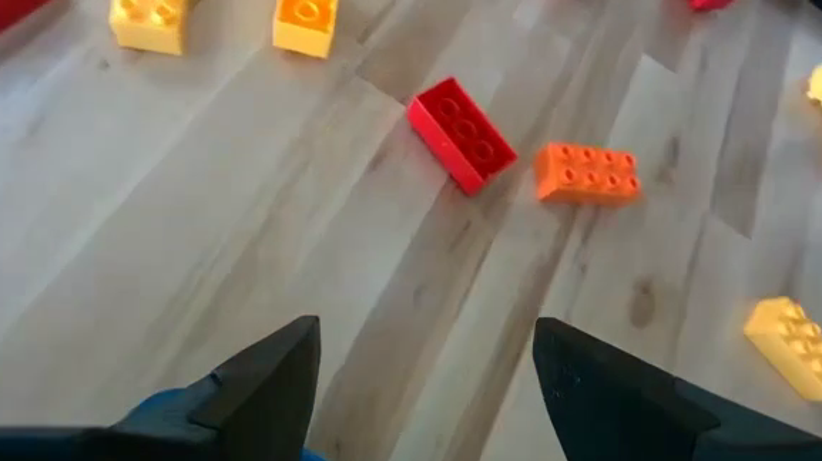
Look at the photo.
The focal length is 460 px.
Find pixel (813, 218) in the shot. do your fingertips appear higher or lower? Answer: Lower
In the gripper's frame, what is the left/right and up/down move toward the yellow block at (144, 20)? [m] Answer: Left by 0.14 metres / up by 0.09 metres
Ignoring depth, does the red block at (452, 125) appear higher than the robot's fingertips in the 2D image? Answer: Yes
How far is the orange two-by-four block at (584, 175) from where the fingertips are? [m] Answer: 0.21 metres
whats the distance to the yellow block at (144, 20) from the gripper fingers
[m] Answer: 0.23 metres
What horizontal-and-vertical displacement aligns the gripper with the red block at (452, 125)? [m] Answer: Right by 0.02 metres / up by 0.04 metres
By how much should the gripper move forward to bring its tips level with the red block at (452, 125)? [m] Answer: 0.18 metres
